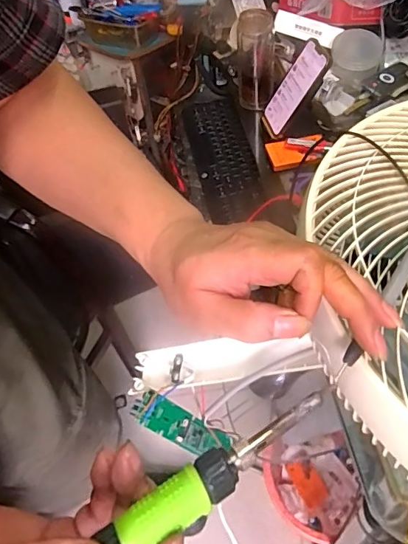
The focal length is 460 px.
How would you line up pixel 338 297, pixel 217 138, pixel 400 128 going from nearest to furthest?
pixel 338 297, pixel 400 128, pixel 217 138

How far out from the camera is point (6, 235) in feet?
3.036

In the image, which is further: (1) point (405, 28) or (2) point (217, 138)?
(2) point (217, 138)

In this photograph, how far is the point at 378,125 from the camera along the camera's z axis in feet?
1.357

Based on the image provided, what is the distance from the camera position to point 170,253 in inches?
12.86

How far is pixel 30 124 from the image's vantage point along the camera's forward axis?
371mm

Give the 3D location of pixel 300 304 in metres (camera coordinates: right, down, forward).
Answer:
(0.057, 0.015, 0.273)

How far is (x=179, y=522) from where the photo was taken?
24.3 cm

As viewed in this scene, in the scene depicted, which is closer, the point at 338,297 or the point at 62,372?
the point at 338,297

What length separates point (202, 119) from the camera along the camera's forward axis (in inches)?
38.87

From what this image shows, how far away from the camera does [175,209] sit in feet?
1.167

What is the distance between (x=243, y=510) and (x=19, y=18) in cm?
124.7

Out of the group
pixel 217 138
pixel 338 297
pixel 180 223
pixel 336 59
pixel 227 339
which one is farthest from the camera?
pixel 217 138

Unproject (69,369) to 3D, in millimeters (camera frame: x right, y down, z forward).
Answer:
(-188, 125, 744)

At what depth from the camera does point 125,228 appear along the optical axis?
0.354 metres

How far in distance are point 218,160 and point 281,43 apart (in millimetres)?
264

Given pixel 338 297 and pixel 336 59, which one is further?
pixel 336 59

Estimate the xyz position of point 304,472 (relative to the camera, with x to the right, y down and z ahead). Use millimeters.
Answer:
(252, 456, 1239)

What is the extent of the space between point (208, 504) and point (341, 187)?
247mm

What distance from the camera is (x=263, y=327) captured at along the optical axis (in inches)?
10.86

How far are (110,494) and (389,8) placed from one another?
2.708 feet

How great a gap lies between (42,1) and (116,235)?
17.9 cm

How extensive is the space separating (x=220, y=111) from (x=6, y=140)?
703 millimetres
